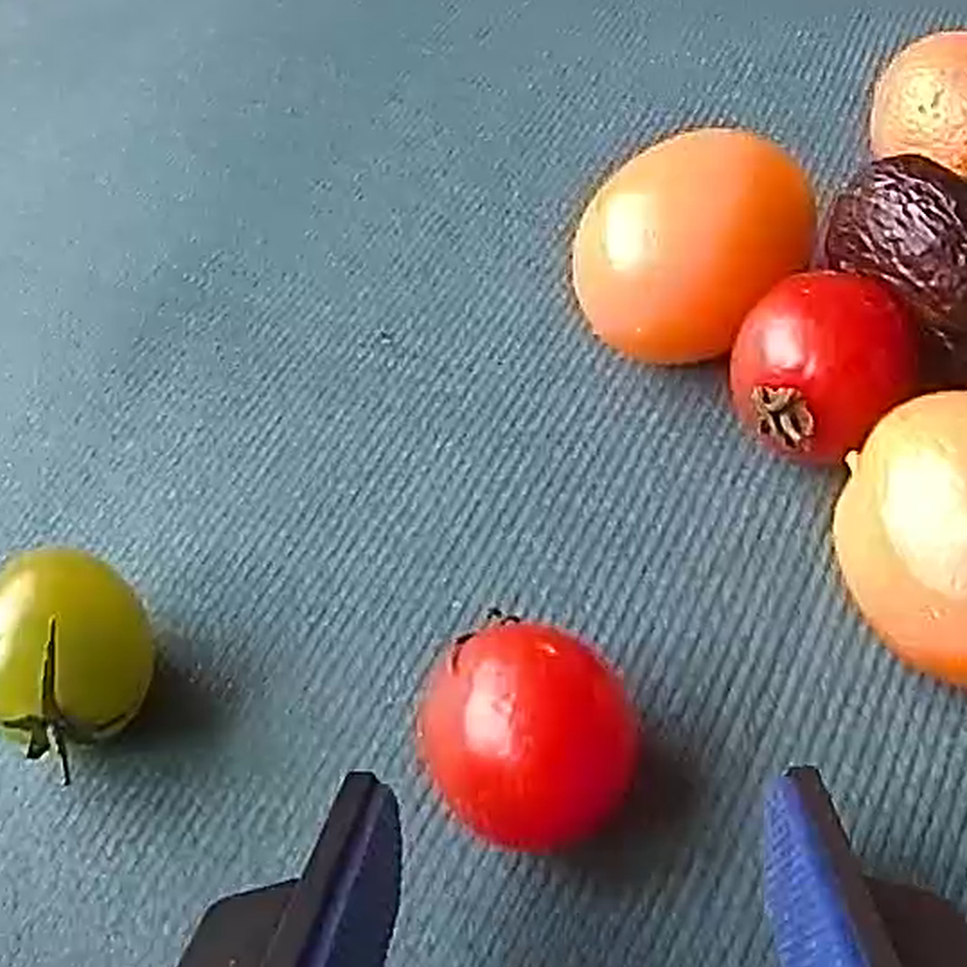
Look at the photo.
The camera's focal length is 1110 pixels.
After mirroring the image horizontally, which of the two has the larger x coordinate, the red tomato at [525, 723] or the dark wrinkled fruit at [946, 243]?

the red tomato

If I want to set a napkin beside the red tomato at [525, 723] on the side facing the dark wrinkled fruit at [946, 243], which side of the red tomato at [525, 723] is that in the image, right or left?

right

